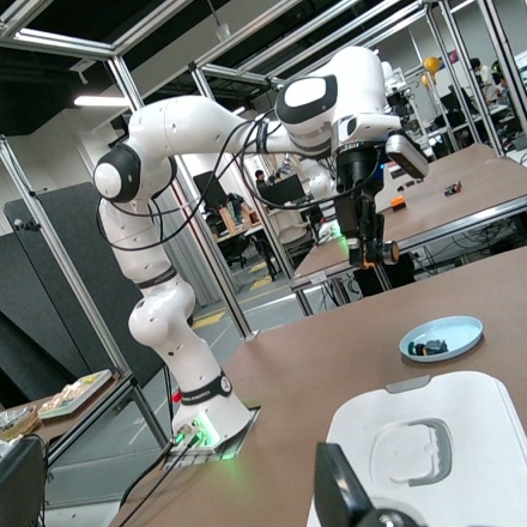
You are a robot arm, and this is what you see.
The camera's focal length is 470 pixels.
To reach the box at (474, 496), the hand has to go right.
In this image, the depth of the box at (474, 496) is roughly 0.441 m.
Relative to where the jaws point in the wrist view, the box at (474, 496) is 0.176 m down.
